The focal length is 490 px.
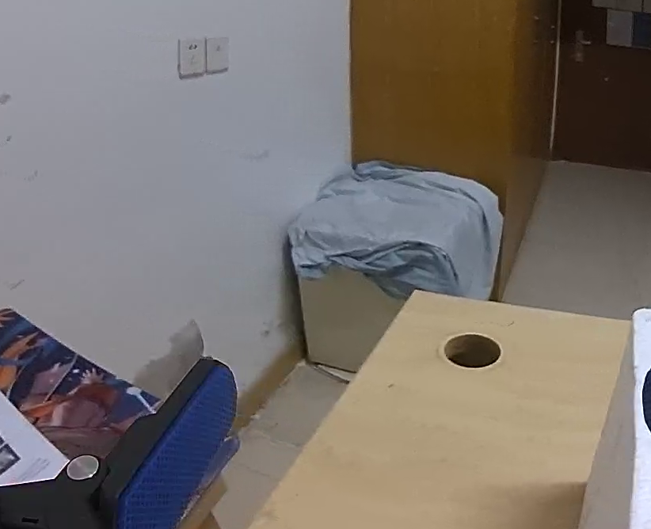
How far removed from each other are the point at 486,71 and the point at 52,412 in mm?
1520

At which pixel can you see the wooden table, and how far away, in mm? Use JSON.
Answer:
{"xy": [403, 502], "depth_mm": 333}

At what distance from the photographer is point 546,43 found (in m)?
2.445

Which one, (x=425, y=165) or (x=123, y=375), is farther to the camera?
(x=425, y=165)

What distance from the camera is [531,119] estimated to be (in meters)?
2.105

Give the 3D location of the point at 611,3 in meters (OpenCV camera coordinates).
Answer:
(2.179, -2.082, 2.966)

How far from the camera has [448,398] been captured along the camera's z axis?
16.99 inches

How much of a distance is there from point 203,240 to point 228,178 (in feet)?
0.567

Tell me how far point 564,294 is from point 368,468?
72.64 inches

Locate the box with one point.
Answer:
(608,502)

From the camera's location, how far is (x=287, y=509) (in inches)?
13.35

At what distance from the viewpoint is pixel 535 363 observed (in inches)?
18.04

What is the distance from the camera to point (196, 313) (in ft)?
3.959

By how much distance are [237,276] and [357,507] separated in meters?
1.051

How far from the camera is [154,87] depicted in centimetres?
95.3

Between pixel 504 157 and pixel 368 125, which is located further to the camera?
pixel 368 125

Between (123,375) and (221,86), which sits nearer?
(123,375)

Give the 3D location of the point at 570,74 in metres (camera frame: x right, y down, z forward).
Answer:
(1.955, -1.560, 3.391)

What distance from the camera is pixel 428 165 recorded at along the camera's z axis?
1.705 metres
